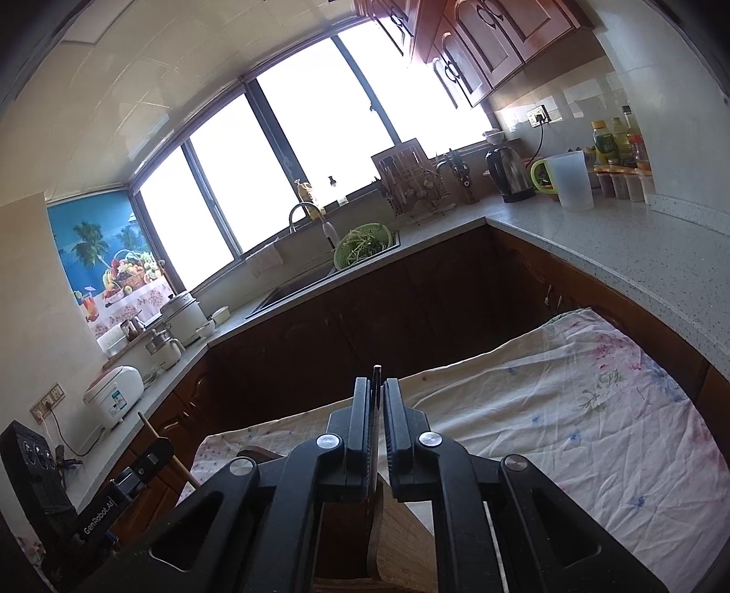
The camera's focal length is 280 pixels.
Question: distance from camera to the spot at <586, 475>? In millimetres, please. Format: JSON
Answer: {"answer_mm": 169}

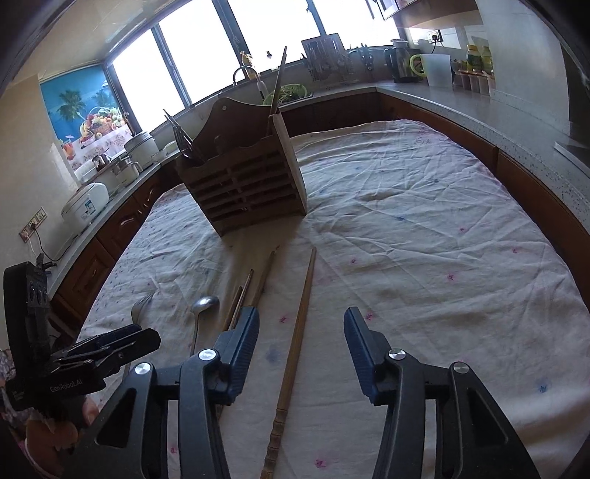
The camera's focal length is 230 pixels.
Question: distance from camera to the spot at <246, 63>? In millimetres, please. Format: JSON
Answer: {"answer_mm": 1212}

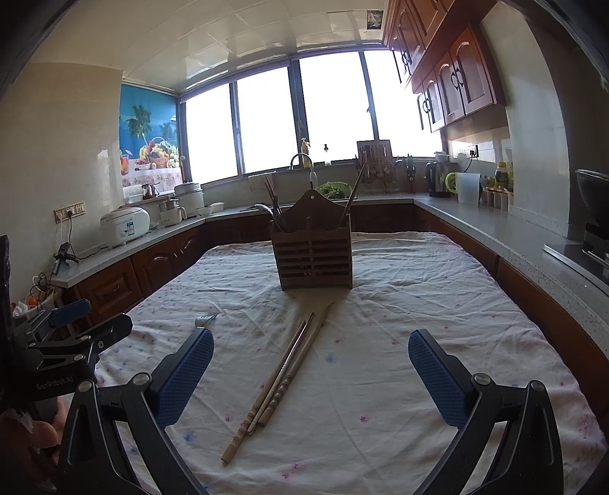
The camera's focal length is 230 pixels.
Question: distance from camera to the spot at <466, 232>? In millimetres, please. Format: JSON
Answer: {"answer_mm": 592}

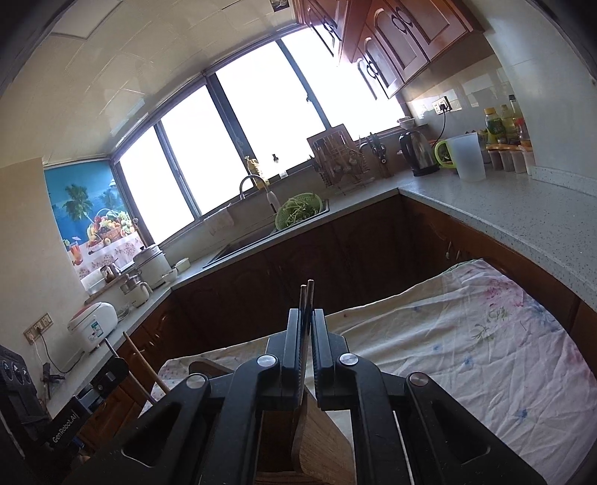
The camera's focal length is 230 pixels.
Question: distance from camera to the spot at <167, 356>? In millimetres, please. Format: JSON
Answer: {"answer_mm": 1039}

